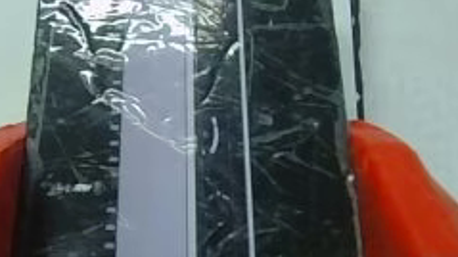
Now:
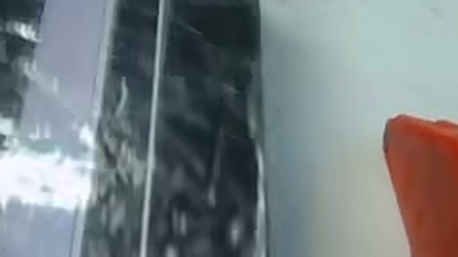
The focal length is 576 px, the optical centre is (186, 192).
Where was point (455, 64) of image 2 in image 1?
out of view
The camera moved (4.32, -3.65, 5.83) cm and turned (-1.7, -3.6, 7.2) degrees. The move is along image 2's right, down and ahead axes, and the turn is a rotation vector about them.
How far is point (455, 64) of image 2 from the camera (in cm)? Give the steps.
Same point in image 1: out of view, so can't triangulate
Depth by eye ≈ 13.2 cm
